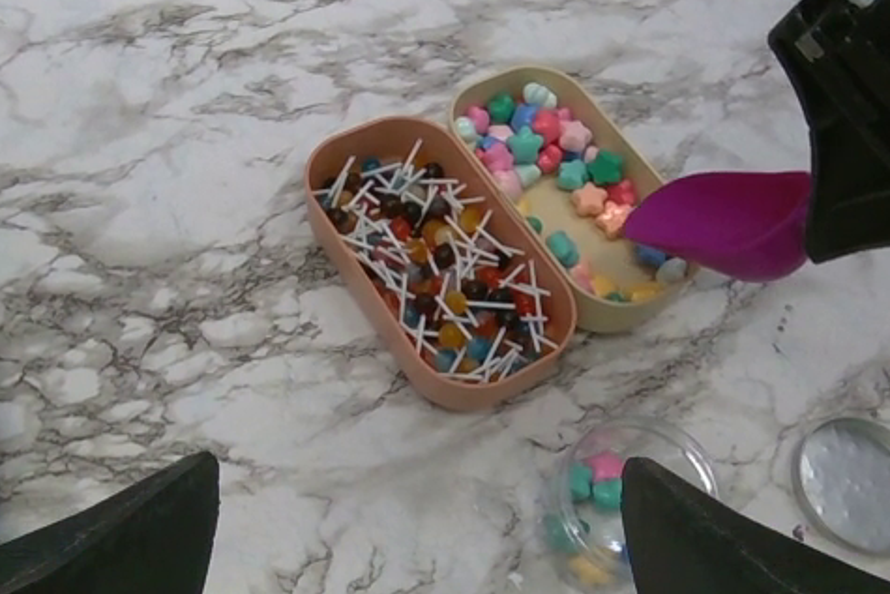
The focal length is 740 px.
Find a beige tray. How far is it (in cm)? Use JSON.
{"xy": [390, 137], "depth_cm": 47.1}
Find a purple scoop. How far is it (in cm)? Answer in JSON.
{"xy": [735, 223], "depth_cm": 38.0}
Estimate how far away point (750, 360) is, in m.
0.472
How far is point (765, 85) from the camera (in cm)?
58.3
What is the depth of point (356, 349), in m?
0.438
